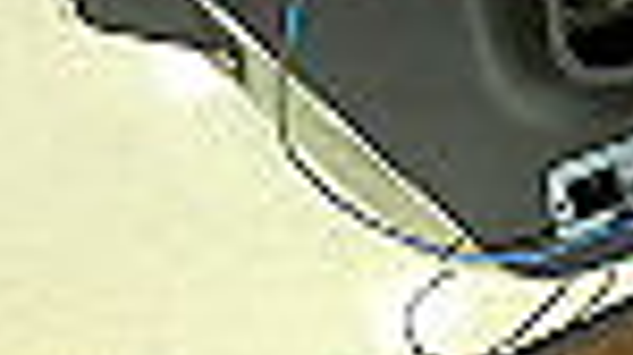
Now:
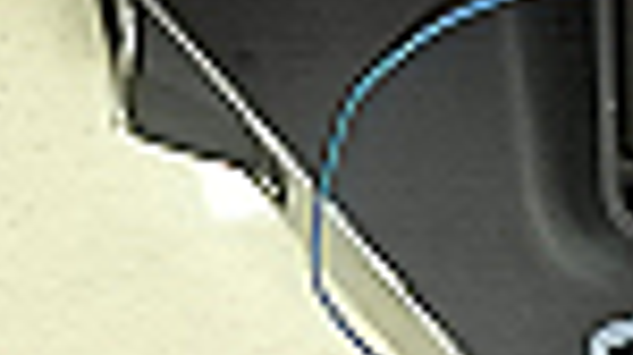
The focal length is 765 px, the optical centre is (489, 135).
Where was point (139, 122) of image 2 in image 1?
[89, 13]
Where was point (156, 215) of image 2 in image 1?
[119, 101]
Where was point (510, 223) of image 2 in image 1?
[465, 80]
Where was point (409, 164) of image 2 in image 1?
[363, 32]
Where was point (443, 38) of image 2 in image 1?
out of view
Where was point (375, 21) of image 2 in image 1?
out of view
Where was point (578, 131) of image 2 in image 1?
out of view
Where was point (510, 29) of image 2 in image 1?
out of view
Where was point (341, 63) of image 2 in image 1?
out of view
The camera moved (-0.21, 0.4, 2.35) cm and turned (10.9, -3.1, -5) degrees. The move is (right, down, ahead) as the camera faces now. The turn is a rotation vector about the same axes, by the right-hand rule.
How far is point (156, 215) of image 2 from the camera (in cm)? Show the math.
In image 1: (119, 101)
Lens distortion: small
Corrected for the turn = (119, 101) rotated by (-10.9, 3.1, 5) degrees = (165, 216)
Parallax in x = 165 - 156 = 9 px, too small to triangulate
Depth ~ 66.2 cm
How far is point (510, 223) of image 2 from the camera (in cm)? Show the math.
In image 1: (465, 80)
Lens distortion: small
Corrected for the turn = (465, 80) rotated by (-10.9, 3.1, 5) degrees = (505, 226)
Parallax in x = 505 - 510 = -5 px, too small to triangulate
Depth ~ 40.9 cm
